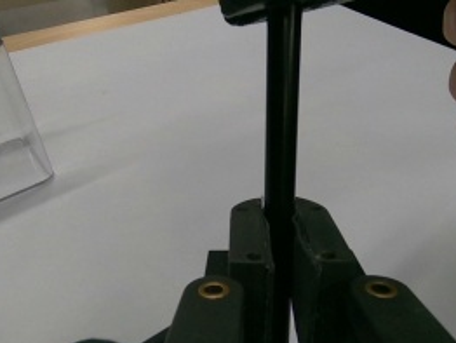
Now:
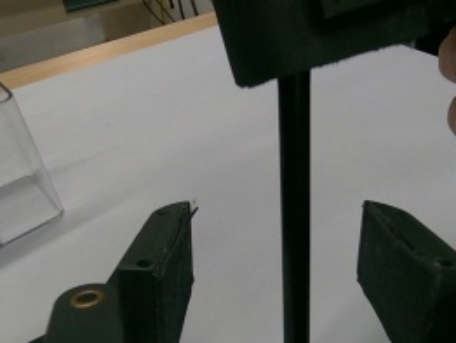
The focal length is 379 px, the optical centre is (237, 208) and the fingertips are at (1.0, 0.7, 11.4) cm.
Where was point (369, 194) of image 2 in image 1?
[370, 177]
